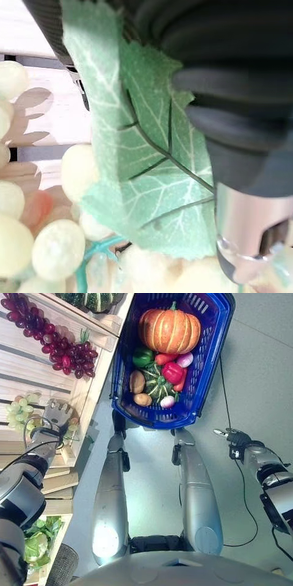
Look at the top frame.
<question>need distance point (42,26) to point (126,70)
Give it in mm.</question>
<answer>34 mm</answer>
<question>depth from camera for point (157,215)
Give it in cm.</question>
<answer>9.3 cm</answer>
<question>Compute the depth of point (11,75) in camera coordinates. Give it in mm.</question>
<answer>106 mm</answer>
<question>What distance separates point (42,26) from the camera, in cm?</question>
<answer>6.6 cm</answer>
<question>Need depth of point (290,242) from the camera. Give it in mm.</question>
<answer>92 mm</answer>
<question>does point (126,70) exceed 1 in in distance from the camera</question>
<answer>yes</answer>
